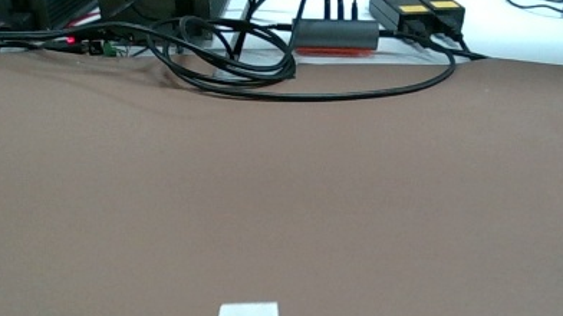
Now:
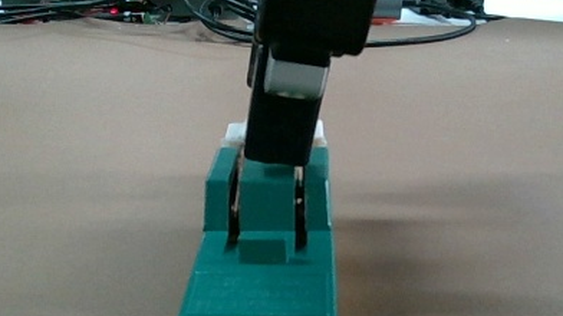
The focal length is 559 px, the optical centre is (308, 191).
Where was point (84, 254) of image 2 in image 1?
out of view
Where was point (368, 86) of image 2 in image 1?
[343, 169]
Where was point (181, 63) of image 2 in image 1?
[144, 125]
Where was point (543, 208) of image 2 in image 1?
out of view
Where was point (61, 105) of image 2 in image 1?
[13, 198]
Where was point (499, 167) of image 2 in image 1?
[477, 308]
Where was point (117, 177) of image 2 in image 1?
out of view
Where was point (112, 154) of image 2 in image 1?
[70, 285]
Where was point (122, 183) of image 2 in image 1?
out of view
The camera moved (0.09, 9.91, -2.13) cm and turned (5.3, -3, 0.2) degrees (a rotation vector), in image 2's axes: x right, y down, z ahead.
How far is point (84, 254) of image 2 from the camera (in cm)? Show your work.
Match in image 1: out of view, so can't triangulate
Estimated depth ~ 23.0 cm
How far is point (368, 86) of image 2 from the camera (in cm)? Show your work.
Match in image 1: (343, 169)
Lens distortion: small
Corrected for the turn = (343, 169) rotated by (-5.3, 3, -0.2) degrees = (373, 221)
Shift in y = 221 - 86 = 135 px
Pixels from centre = 221 - 191 = 30 px
Depth = (focal length * move down - pixels from centre * move ahead) / shift = (559 * 9.91 - 30 * (-2.13)) / 135 = (5539.69 - (-63.9)) / 135 = 5603.59 / 135 = 41.5 cm
